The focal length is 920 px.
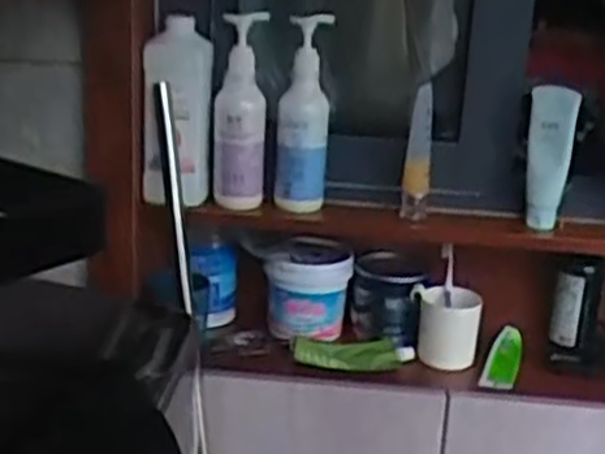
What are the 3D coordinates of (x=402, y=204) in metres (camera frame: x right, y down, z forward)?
(0.130, -0.029, 1.200)

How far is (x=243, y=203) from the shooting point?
118.0cm

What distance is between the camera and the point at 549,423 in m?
1.183

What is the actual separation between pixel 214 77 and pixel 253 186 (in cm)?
16.3

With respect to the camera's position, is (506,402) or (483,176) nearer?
(506,402)

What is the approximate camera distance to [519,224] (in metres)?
1.178

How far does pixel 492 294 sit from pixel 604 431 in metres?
0.251

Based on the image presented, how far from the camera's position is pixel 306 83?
3.834ft

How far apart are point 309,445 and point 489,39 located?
58.4 cm

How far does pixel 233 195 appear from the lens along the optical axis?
117.5 cm

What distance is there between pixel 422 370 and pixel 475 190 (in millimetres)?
263

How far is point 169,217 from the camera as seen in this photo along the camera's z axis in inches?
47.71

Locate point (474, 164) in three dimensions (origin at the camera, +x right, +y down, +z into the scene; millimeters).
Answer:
(239, -87, 1282)

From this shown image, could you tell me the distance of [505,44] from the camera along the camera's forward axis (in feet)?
4.046

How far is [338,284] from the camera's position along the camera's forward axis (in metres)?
1.334

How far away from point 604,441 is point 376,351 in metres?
0.322

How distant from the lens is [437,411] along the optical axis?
1.214 m

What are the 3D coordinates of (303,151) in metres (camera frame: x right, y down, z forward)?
(0.002, -0.096, 1.177)

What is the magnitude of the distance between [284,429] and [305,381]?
0.069m

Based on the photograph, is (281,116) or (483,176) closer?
(281,116)
